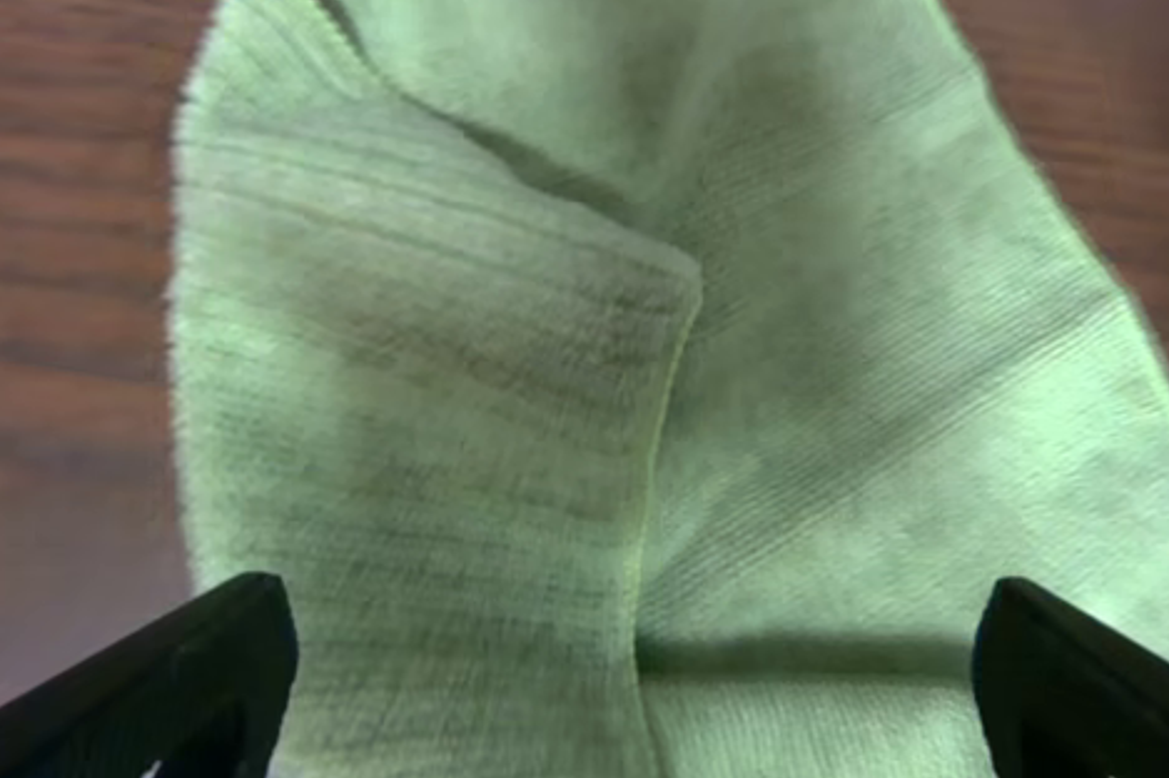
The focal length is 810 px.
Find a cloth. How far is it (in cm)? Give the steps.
Pixel: (669, 372)
Opposite edges: (173, 347), (1140, 323)
Apparent size = sqrt((1140 - 173)^2 + (347 - 323)^2) = 967 px
Physical size ≈ 22.9 cm
Distance = focal length * physical size / apparent size = 810 * 22.9 / 967 = 19.2 cm
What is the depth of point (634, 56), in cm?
19.5
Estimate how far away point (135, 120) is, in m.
0.170
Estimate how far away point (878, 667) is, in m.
0.178
